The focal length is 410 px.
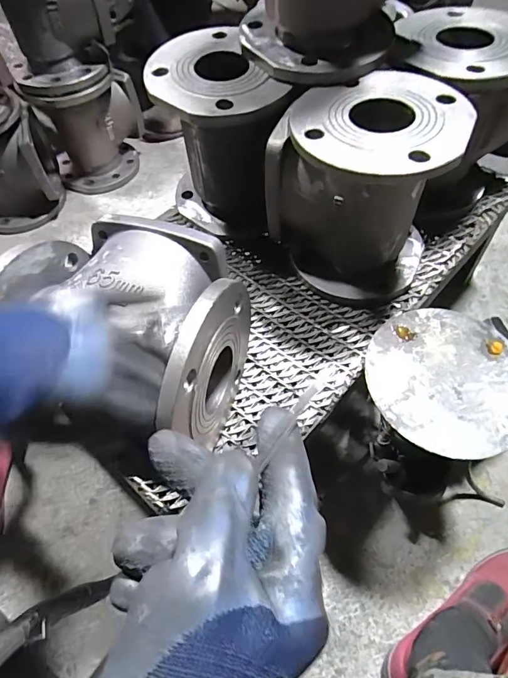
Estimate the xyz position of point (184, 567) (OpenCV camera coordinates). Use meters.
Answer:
(-0.024, 0.077, 0.138)

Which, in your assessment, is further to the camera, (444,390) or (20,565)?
(20,565)

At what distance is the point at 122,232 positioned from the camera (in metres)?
0.41

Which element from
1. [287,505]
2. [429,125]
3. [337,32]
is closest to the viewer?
[287,505]

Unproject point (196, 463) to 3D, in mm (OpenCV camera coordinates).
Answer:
(-28, 61, 200)

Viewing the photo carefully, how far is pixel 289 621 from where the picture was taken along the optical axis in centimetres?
14.5

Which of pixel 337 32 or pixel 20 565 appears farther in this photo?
pixel 20 565

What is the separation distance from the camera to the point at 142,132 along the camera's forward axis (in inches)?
40.90

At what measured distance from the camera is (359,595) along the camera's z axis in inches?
20.99

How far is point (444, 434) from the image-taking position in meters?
0.39

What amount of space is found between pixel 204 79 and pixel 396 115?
0.22 m

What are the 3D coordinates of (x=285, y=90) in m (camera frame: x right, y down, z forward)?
(0.035, -0.273, 0.449)

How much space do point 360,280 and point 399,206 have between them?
0.370 feet

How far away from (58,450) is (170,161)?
2.437ft

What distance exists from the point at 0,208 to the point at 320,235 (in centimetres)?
80.1

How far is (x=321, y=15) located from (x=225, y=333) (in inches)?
14.23

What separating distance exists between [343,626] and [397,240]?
0.48 m

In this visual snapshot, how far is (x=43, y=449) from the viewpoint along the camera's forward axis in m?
0.65

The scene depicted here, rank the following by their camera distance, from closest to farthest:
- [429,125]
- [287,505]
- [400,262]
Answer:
[287,505] < [429,125] < [400,262]

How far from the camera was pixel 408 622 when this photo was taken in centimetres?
51.3

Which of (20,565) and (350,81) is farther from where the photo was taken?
(20,565)

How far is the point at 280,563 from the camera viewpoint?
0.16 meters

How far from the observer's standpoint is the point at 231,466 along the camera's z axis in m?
0.18
